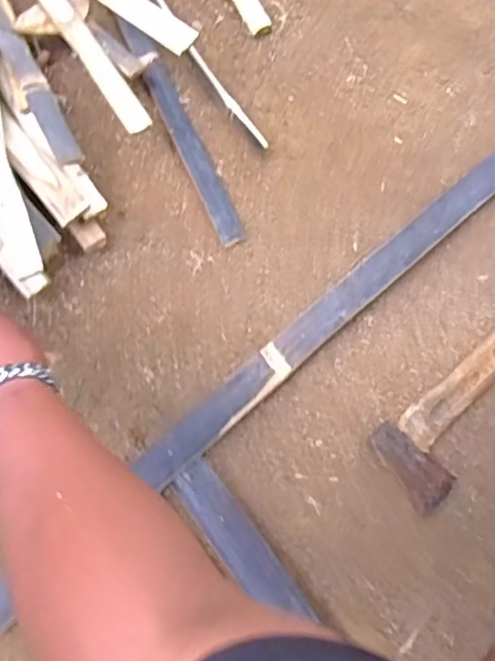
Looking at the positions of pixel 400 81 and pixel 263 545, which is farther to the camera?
pixel 400 81

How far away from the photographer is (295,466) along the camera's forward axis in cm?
61.9

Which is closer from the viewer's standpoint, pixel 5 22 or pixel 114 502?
pixel 114 502

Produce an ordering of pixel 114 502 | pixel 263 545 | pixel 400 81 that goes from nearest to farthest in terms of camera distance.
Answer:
1. pixel 114 502
2. pixel 263 545
3. pixel 400 81

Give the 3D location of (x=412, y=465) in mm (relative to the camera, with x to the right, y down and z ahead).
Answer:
(157, 125, 613)

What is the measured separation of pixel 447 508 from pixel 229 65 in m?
0.554

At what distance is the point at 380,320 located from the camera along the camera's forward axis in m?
0.669

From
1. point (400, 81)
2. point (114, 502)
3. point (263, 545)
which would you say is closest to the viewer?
point (114, 502)

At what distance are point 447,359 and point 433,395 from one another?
0.058m

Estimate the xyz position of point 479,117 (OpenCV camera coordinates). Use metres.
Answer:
(0.283, -0.261, 0.728)

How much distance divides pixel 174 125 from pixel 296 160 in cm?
14.9

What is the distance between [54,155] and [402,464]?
46.3 cm

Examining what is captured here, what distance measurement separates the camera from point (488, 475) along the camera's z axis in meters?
0.639

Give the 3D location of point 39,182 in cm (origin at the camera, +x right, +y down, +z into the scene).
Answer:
(-21.1, -15.1, 60.3)

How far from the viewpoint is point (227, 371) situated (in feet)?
2.068

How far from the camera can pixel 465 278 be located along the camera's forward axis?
0.689 meters

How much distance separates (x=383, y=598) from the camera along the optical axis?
60.8 cm

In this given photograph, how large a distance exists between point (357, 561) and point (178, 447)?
200 mm

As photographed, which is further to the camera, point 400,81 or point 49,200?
point 400,81

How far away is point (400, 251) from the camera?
649 millimetres

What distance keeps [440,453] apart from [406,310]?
14.9cm

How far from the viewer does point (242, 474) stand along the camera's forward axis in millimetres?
610

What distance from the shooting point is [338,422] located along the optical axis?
0.635 metres
